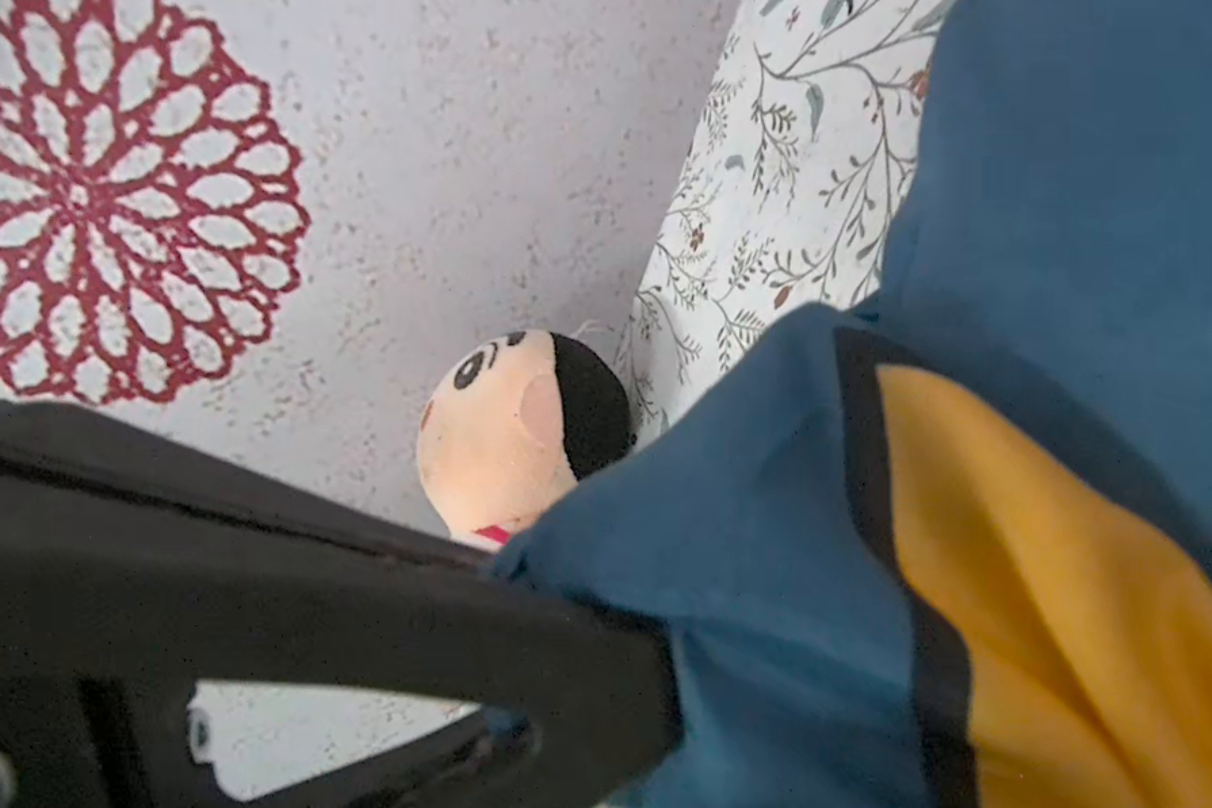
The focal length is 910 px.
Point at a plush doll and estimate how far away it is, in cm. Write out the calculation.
Pixel: (528, 414)
Endpoints: (426, 493), (603, 361)
Span in pixels = √((603 - 426)² + (493 - 361)²) = 221 px
Physical span ≈ 10.7 cm
Depth = focal length × physical span / span in pixels = 910 × 10.7 / 221 = 44.1 cm
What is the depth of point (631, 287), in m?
0.583
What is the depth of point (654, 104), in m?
0.540
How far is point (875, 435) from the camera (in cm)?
10.6
